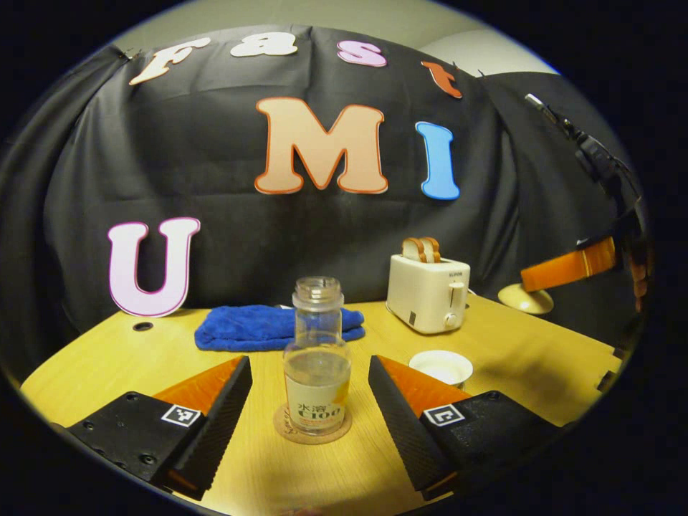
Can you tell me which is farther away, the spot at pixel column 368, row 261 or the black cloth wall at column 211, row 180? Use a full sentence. Seen from the camera, of the spot at pixel column 368, row 261 and the black cloth wall at column 211, row 180 the further one is the spot at pixel column 368, row 261.
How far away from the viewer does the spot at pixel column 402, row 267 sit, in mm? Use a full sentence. The estimated depth of the spot at pixel column 402, row 267 from the camera is 497 millimeters.
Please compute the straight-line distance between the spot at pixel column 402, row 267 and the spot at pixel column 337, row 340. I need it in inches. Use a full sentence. Going straight from the spot at pixel column 402, row 267 to the spot at pixel column 337, row 340 covers 14.3 inches.
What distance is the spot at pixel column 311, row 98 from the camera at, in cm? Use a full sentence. The range from the camera to the spot at pixel column 311, row 98 is 48.0 centimeters.
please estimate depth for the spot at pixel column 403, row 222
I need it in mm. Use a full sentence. In camera coordinates, the spot at pixel column 403, row 222 has a depth of 613 millimeters.
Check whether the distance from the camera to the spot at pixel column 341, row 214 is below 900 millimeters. Yep
